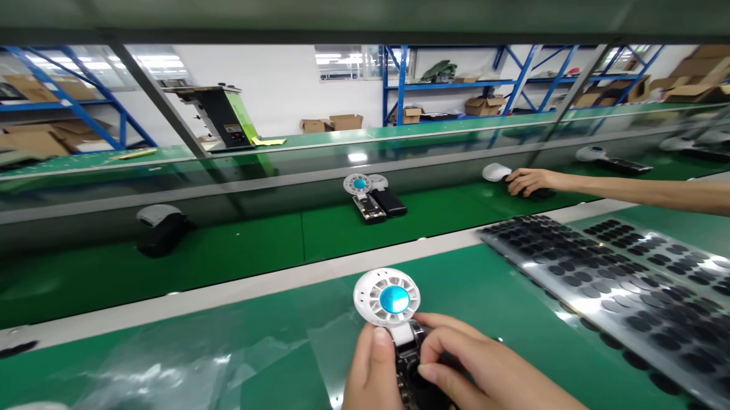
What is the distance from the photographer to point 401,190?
19.92 inches

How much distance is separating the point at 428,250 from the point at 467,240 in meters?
0.08

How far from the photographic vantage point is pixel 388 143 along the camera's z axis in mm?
3361

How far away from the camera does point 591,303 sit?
234mm

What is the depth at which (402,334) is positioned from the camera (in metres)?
0.18

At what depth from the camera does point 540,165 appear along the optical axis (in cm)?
136.6

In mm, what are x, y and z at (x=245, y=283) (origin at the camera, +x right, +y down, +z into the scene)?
(-175, 152, 293)

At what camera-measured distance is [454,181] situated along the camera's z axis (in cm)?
55.5

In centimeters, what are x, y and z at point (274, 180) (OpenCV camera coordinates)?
(-45.1, -16.2, 97.4)

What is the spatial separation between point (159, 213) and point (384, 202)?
0.46 metres

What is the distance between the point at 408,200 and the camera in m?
0.46

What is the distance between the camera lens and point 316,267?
309 mm

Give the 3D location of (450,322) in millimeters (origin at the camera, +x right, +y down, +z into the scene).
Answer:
(77, 140, 180)

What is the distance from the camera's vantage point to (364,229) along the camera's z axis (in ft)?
1.28

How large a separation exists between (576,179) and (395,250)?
16.47 inches
